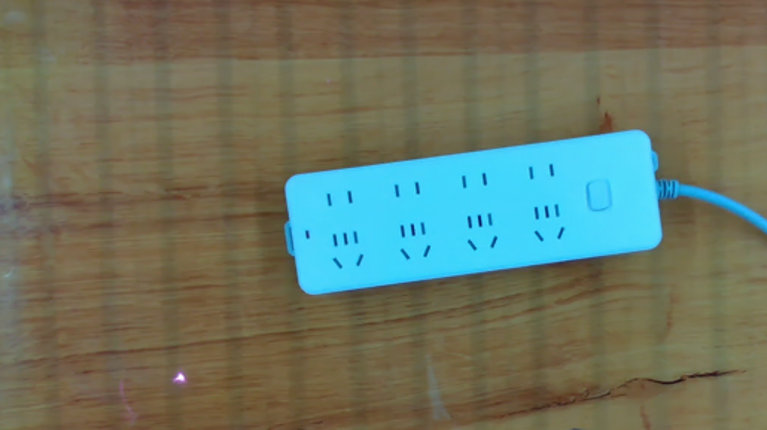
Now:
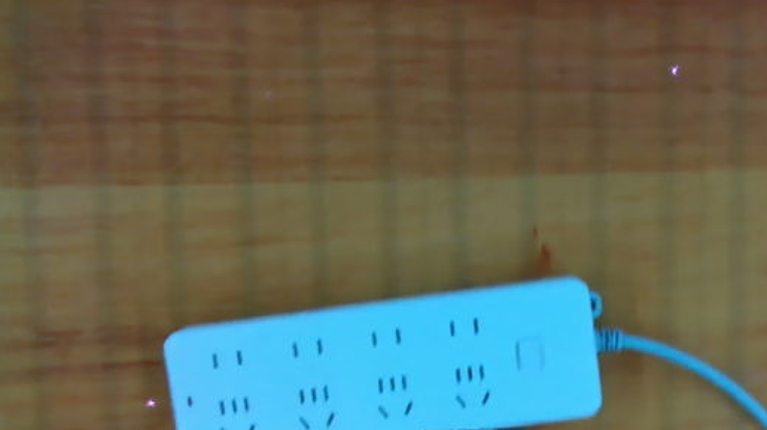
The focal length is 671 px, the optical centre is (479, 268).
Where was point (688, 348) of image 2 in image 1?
[734, 201]
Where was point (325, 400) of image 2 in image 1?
[422, 235]
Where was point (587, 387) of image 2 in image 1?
[649, 225]
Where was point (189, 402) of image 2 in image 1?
[307, 235]
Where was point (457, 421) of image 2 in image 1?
[535, 255]
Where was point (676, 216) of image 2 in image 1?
[722, 84]
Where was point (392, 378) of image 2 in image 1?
[479, 216]
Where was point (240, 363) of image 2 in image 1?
[351, 202]
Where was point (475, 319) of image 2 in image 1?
[551, 165]
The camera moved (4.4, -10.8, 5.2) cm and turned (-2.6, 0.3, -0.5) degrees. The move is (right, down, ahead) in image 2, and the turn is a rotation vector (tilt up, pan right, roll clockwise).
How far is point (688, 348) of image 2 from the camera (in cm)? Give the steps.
Match in image 1: (734, 201)
Lens distortion: small
Corrected for the turn = (734, 201) rotated by (2.6, -0.3, 0.5) degrees = (732, 172)
Disparity in y = 172 - 348 = -176 px
Pixels from centre = 172 - 268 = -96 px
Depth = (focal length * move down - pixels from centre * move ahead) / disparity = (671 * (-10.8) - (-96) * 5.2) / (-176) = (-7246.8 - (-499.2)) / (-176) = -6747.6 / (-176) = 38.3 cm
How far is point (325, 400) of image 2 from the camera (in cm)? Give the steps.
Match in image 1: (422, 235)
Lens distortion: small
Corrected for the turn = (422, 235) rotated by (2.6, -0.3, 0.5) degrees = (419, 204)
Disparity in y = 204 - 400 = -196 px
Pixels from centre = 204 - 268 = -64 px
Depth = (focal length * move down - pixels from centre * move ahead) / disparity = (671 * (-10.8) - (-64) * 5.2) / (-196) = (-7246.8 - (-332.8)) / (-196) = -6914 / (-196) = 35.3 cm
